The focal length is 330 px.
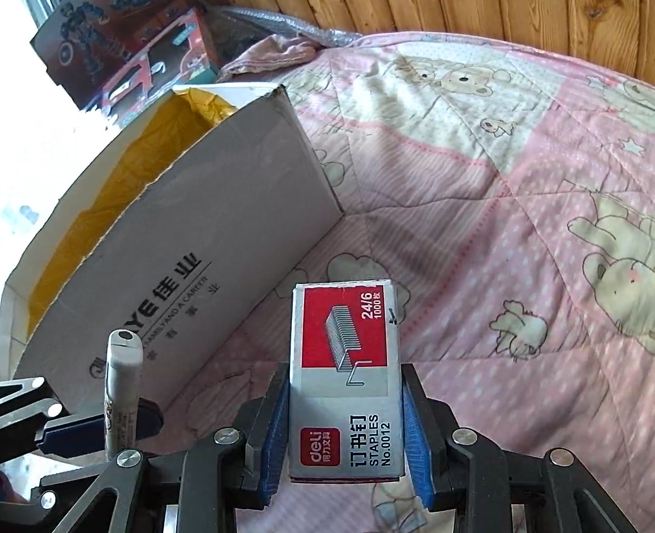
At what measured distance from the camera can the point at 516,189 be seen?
0.715 feet

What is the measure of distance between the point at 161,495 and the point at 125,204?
361 millimetres

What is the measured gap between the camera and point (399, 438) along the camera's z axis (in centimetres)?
9.4

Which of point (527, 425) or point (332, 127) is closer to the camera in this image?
point (527, 425)

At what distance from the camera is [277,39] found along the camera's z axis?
0.546 metres

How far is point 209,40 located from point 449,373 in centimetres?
75.6

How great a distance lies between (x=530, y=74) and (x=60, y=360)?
20.11 inches

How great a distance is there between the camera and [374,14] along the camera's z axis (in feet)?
1.432

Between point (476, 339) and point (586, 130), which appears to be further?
point (586, 130)

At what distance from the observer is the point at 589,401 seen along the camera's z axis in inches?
4.95

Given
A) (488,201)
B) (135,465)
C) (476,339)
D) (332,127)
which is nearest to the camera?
(135,465)

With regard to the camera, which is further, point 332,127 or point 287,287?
point 332,127

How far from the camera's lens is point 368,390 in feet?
0.334

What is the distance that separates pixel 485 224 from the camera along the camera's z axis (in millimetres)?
211

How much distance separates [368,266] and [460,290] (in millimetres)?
65

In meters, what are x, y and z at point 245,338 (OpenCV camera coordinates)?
(-0.059, 0.051, 0.231)

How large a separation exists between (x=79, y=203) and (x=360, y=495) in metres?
0.383

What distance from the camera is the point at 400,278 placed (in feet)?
0.700

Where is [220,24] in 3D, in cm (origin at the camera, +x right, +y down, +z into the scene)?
(-26.0, -58.0, 61.1)

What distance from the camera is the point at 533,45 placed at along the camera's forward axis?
11.81 inches

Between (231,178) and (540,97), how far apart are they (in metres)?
0.322

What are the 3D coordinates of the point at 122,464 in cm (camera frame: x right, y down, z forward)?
(-5.1, 4.7, 6.0)

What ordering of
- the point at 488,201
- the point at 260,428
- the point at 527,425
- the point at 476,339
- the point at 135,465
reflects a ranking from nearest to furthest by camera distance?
the point at 135,465 → the point at 260,428 → the point at 527,425 → the point at 476,339 → the point at 488,201
